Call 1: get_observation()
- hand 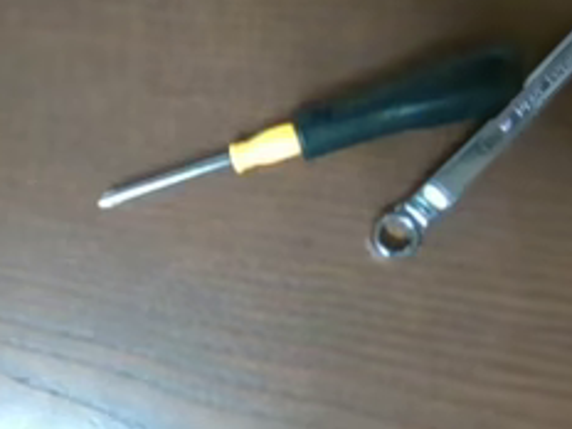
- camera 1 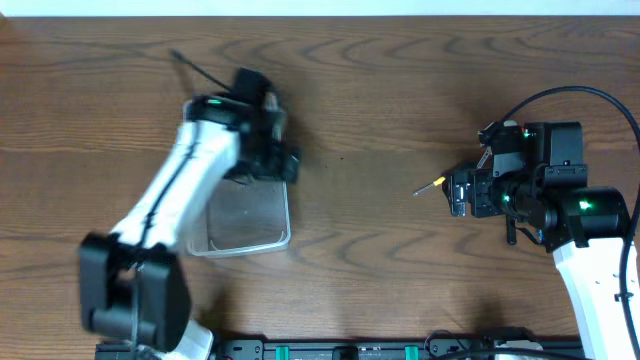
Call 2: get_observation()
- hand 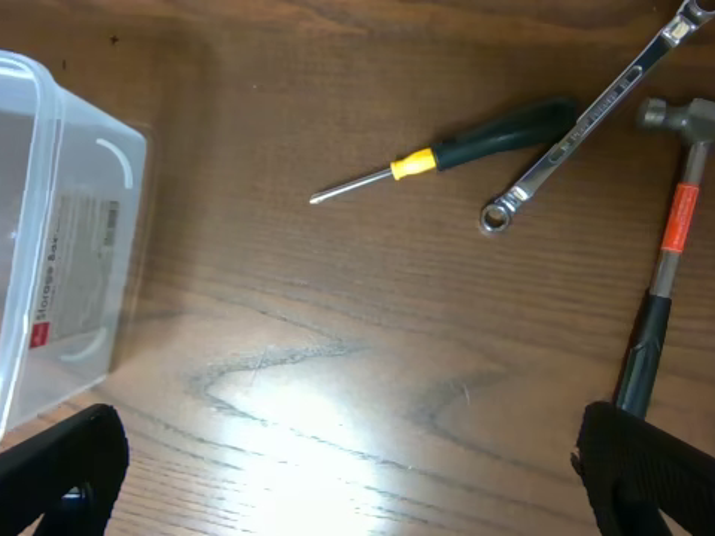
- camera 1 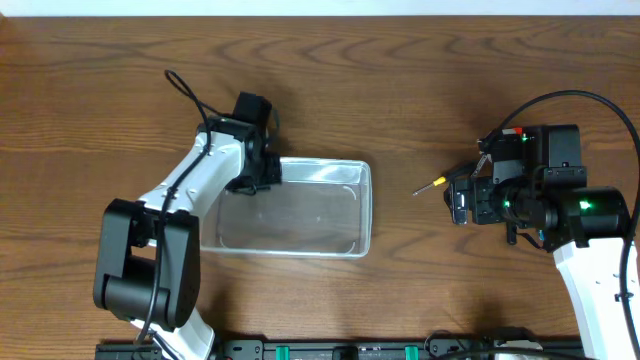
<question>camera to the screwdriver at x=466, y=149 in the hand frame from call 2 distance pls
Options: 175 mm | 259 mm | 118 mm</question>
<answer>259 mm</answer>
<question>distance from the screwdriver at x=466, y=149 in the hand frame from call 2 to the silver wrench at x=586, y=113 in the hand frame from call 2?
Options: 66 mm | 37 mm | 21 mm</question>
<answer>66 mm</answer>
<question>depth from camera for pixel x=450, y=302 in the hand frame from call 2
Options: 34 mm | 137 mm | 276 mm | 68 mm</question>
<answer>276 mm</answer>
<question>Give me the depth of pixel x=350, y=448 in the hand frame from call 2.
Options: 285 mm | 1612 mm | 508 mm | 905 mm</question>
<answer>285 mm</answer>
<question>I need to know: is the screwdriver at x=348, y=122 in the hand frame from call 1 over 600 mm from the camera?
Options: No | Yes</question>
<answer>No</answer>
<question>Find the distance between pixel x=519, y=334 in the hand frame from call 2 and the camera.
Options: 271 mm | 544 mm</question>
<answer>271 mm</answer>
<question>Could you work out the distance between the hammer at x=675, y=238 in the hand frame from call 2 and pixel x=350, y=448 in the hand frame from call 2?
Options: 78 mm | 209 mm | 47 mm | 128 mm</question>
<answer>209 mm</answer>
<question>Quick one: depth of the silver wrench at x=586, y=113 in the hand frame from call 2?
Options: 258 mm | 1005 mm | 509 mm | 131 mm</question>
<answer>258 mm</answer>
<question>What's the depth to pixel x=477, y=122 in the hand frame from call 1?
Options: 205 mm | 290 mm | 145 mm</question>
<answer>290 mm</answer>
